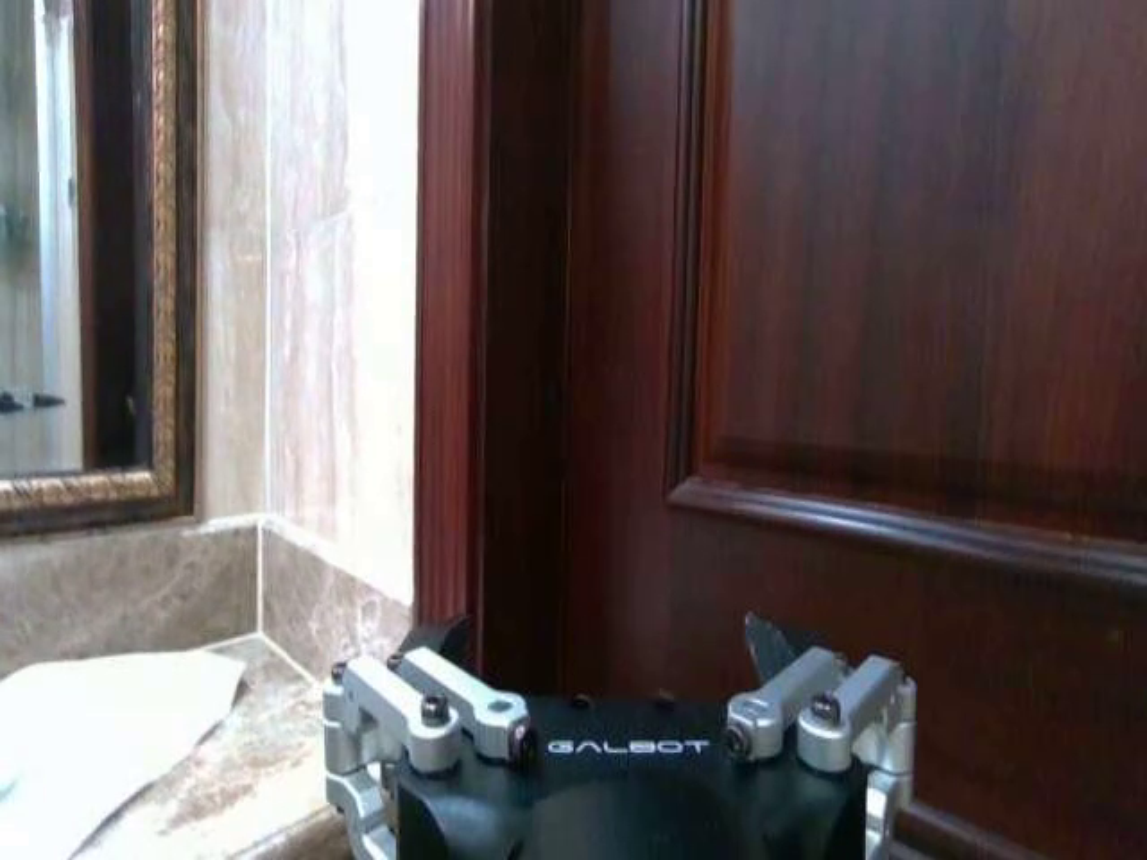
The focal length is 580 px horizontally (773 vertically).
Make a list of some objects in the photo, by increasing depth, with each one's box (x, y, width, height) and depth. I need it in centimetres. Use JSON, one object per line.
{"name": "brown wooden door", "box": [559, 0, 588, 856], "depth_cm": 38.4}
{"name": "white paper sheet", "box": [0, 652, 244, 208], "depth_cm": 51.0}

